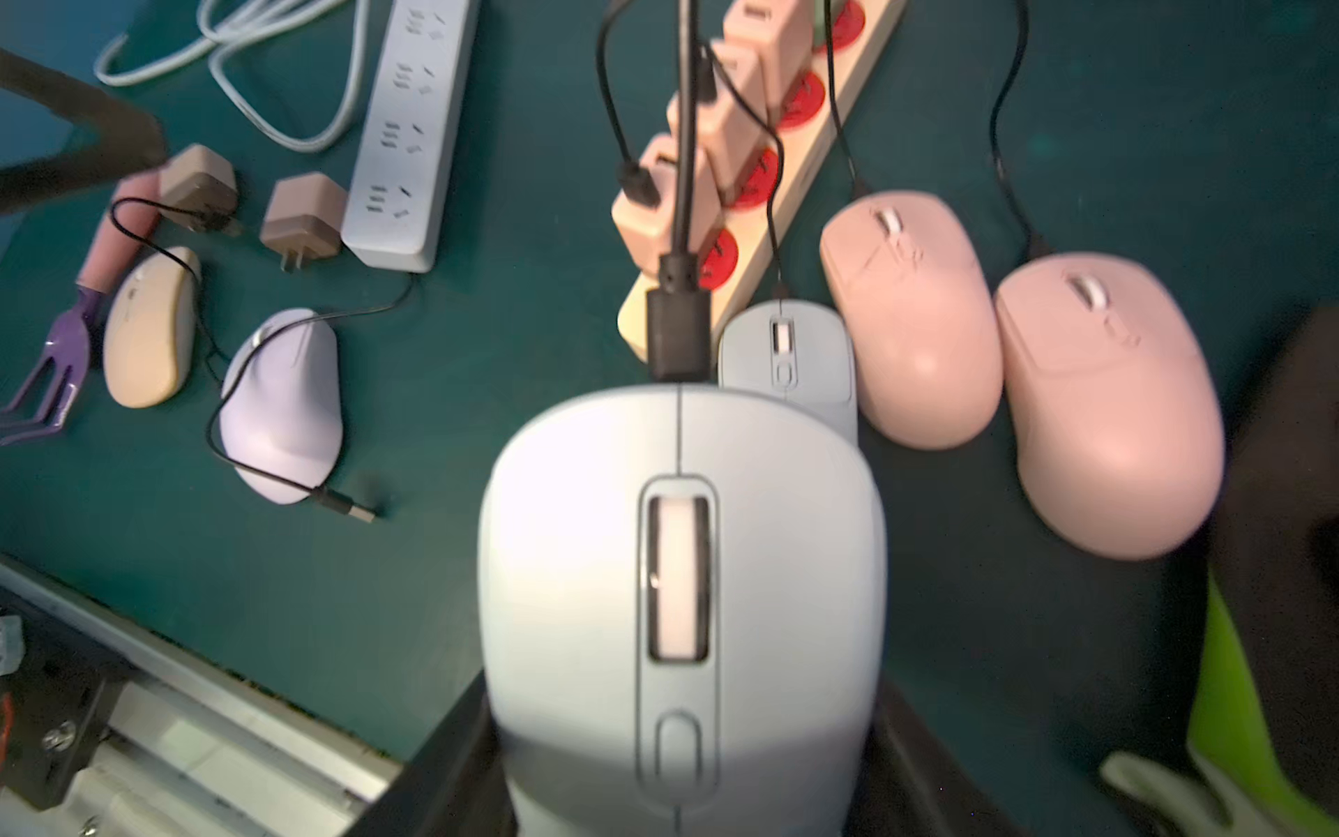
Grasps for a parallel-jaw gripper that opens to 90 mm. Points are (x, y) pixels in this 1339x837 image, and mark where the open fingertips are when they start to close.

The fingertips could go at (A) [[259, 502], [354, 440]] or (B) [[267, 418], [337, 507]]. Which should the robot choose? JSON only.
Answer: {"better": "A", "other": "too_narrow"}

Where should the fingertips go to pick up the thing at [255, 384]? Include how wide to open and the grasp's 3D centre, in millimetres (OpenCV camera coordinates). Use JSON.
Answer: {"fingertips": [[232, 478], [345, 384]], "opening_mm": 85, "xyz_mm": [-224, 19, 276]}

